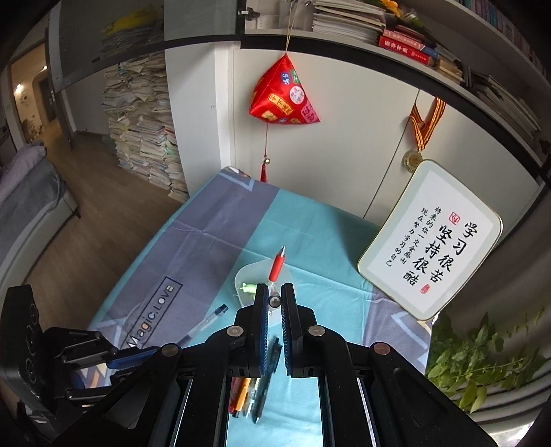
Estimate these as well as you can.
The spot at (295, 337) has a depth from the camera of 8 centimetres.
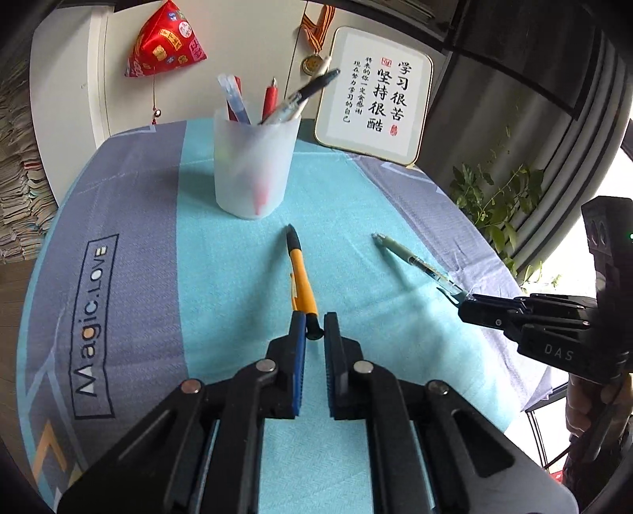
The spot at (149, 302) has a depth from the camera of 15 centimetres.
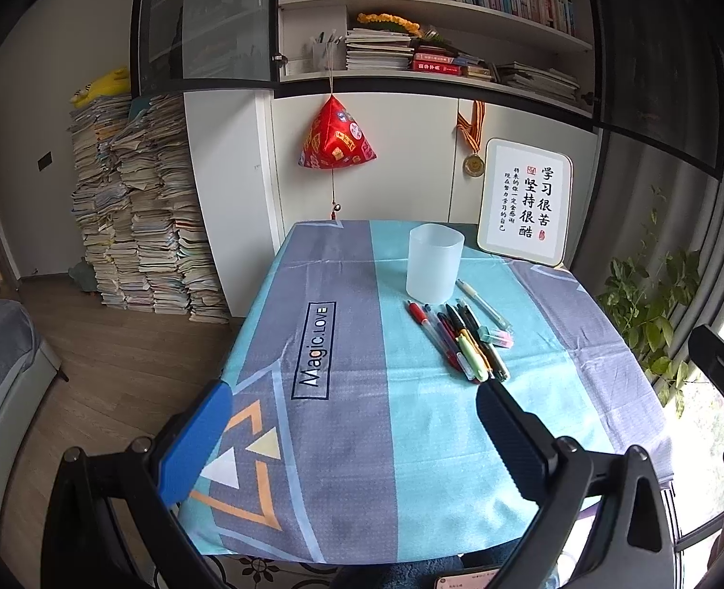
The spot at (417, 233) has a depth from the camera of 41 centimetres.
